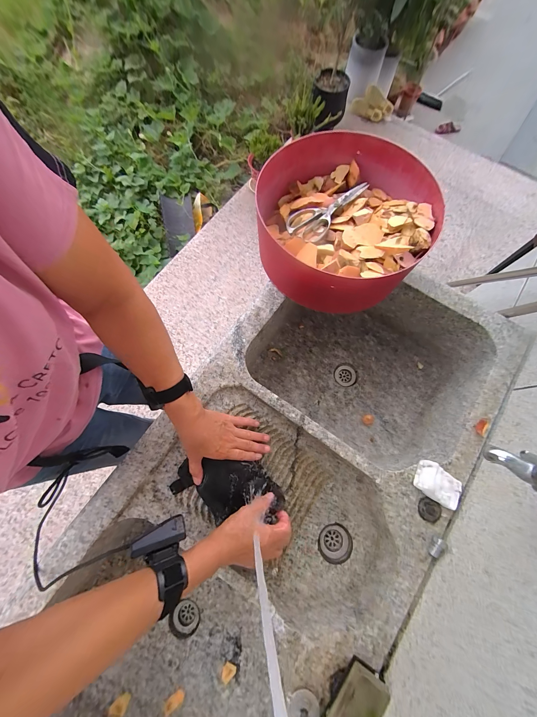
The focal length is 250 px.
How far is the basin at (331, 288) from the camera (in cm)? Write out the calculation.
Edges: (256, 219), (444, 219)
Real size ≈ 39.7 cm
Size in pixels = 444 - 256 = 188 px
Depth = focal length * real size / size in pixels = 250 * 39.7 / 188 = 52.8 cm
